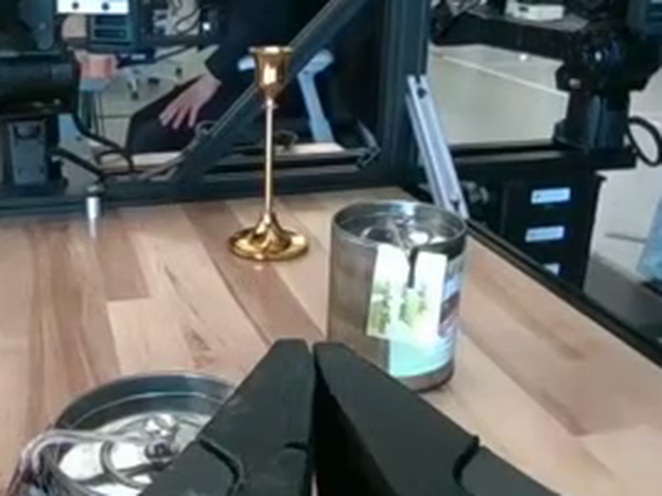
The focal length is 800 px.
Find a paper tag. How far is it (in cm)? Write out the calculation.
Location: (408, 299)
Edge pixels: (371, 290), (444, 301)
Size in the image = √((444 - 371)² + (301 - 290)²) = 74 px
Physical size ≈ 3.9 cm
Depth = focal length · physical size / size in the image = 800 · 3.9 / 74 = 42.2 cm
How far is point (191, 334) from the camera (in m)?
0.526
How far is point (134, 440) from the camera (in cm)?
26.8
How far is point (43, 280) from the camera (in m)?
0.607
